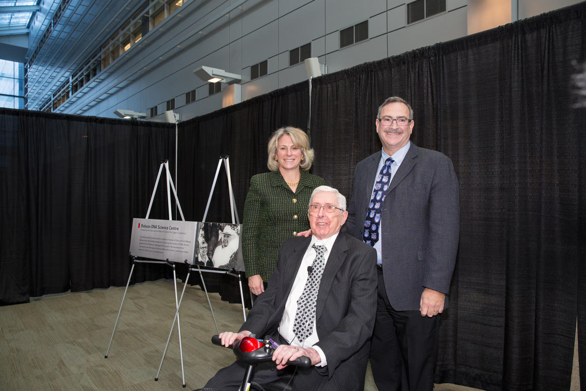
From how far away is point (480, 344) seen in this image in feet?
8.91

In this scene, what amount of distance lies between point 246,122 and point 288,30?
1436mm

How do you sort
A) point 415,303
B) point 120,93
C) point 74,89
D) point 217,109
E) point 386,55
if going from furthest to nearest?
point 74,89 → point 120,93 → point 217,109 → point 386,55 → point 415,303

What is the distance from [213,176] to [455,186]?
172 inches

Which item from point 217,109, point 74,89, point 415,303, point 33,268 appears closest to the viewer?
point 415,303

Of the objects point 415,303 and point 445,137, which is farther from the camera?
point 445,137

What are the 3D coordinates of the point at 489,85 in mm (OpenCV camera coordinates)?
(1373, -772, 2693)

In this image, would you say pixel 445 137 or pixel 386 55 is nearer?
pixel 445 137

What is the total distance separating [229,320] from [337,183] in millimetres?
2040

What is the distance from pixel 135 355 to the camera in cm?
344

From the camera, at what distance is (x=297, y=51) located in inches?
204

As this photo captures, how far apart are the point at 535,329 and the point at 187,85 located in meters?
7.05

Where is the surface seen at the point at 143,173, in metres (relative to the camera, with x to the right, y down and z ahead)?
(-2.48, -0.37, 6.36)

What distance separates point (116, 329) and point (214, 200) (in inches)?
86.1

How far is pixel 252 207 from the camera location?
244 cm

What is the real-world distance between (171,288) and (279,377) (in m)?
4.83

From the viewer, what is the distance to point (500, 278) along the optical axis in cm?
263

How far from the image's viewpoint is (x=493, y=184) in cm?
265

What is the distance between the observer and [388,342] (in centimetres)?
204

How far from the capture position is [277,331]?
6.08 feet

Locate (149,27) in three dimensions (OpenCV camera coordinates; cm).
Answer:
(-341, -398, 913)

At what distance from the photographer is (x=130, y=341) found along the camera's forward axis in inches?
148
